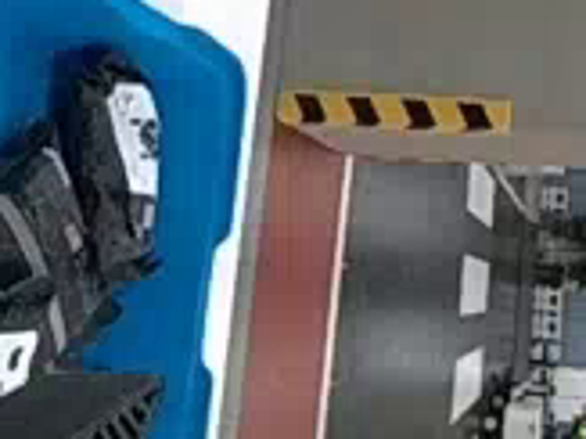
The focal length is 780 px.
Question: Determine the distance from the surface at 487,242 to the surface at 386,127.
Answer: 610 cm

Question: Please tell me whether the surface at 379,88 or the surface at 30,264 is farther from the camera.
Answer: the surface at 379,88

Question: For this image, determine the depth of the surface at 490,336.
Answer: 932 cm

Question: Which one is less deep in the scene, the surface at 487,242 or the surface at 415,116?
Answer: the surface at 415,116

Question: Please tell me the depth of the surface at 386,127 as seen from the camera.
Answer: 260 cm

